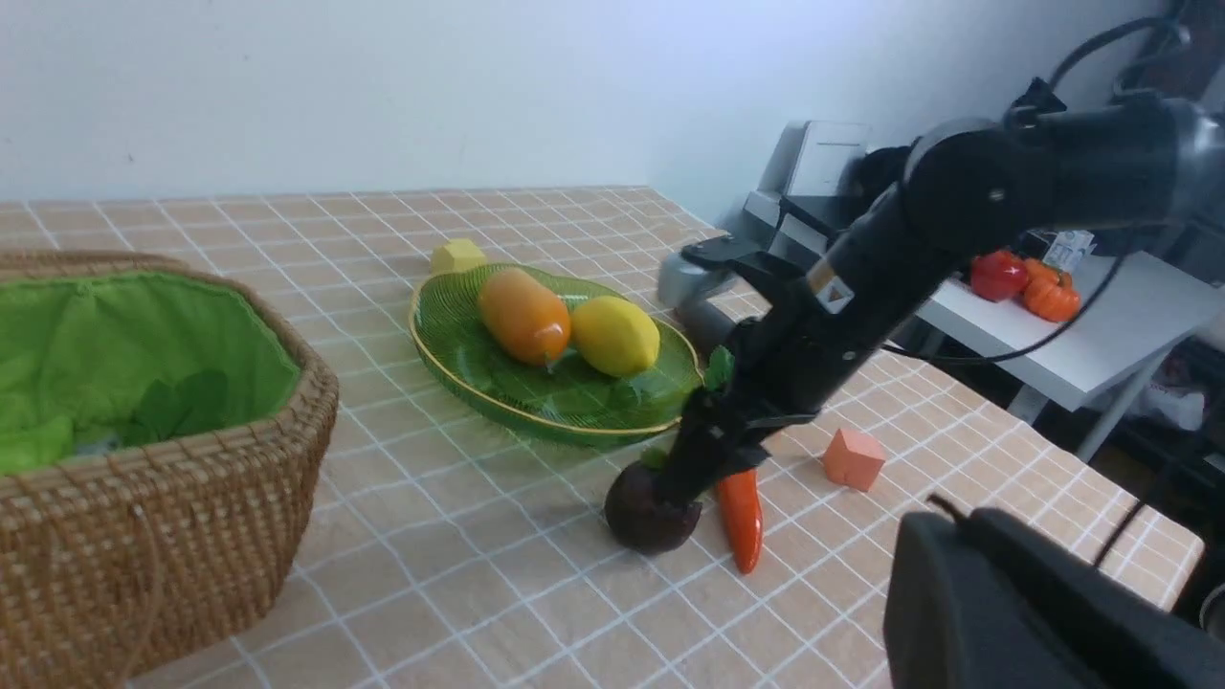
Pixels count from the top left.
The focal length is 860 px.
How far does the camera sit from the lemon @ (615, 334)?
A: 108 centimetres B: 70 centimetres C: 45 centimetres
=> B
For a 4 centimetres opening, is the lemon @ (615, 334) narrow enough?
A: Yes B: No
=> B
